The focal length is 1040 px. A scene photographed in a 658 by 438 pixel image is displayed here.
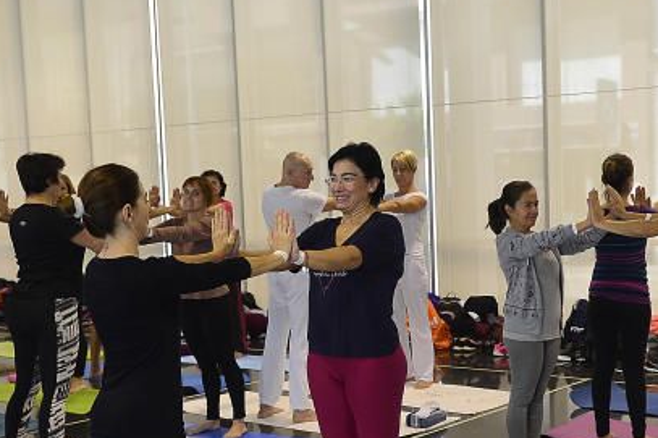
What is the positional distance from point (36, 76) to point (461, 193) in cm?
640

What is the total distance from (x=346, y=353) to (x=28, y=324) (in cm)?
218

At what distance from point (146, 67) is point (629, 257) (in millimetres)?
8066

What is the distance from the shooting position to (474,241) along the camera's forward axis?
951 centimetres

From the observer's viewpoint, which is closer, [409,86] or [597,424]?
[597,424]

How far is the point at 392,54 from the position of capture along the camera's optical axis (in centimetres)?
991

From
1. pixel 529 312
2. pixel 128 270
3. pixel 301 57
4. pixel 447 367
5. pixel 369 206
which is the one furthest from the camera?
pixel 301 57

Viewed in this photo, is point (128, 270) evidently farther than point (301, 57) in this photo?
No

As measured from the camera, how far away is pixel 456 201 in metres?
9.60

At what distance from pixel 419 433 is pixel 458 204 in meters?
3.73

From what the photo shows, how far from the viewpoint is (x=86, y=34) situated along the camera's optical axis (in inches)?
504

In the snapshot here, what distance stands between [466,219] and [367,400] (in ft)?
19.8

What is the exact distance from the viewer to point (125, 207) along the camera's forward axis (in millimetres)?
3028

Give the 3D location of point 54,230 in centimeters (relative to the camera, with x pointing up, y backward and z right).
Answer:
(-6, -511, -129)

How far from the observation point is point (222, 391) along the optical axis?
7.51m

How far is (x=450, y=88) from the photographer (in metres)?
9.54

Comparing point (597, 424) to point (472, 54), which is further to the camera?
point (472, 54)

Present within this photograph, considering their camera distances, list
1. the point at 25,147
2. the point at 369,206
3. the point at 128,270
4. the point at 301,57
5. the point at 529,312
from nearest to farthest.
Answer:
the point at 128,270
the point at 369,206
the point at 529,312
the point at 301,57
the point at 25,147

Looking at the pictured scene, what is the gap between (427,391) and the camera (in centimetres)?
727

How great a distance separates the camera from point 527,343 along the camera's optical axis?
198 inches

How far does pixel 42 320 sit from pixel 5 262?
30.4 feet

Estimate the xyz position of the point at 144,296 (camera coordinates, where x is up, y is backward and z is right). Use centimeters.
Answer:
(-21, -292, -50)

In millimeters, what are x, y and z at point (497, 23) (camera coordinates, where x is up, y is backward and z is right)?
(1722, -9149, 1490)
